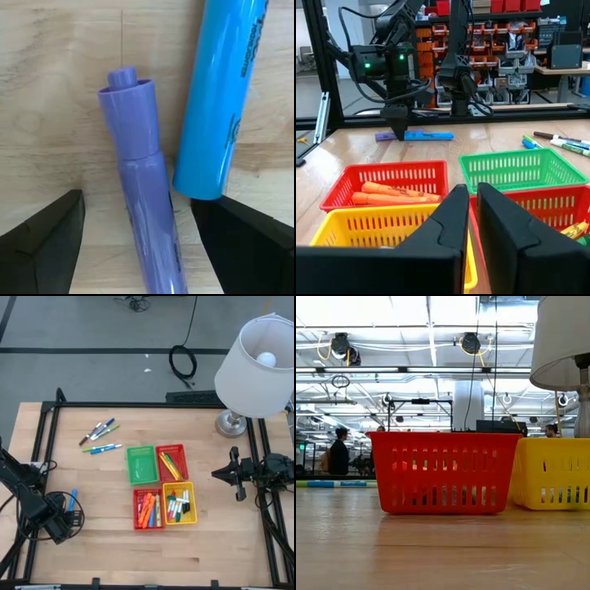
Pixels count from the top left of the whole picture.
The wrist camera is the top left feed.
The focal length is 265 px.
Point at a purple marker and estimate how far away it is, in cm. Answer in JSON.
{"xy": [139, 176], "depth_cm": 8.0}
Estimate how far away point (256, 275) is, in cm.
6.7
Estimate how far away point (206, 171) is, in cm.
8.0
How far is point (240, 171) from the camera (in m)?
0.096
